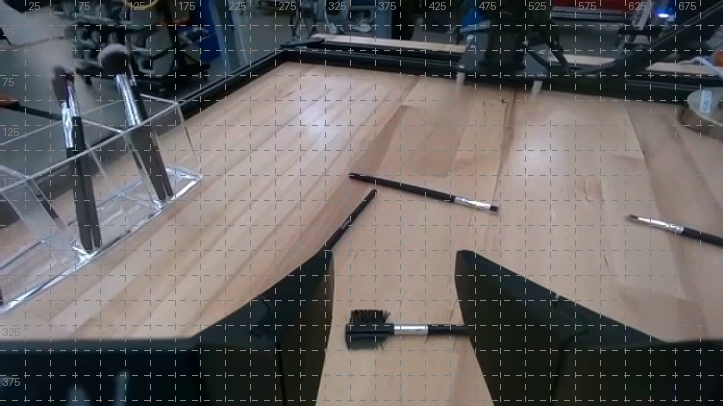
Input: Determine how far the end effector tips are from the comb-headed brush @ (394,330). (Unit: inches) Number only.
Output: 5.1
